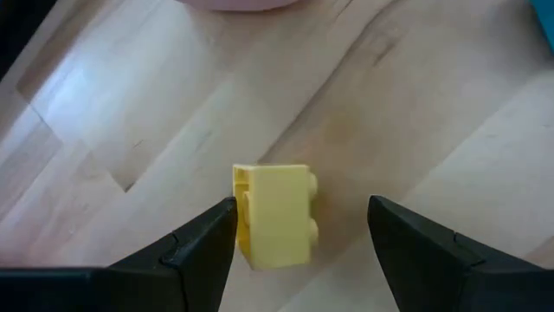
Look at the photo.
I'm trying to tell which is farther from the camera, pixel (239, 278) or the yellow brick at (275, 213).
Pixel (239, 278)
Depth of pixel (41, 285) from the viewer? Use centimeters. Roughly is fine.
4cm
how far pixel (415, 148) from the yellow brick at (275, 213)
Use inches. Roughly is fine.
2in
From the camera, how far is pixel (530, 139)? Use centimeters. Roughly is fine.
10cm
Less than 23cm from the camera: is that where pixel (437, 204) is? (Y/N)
Y
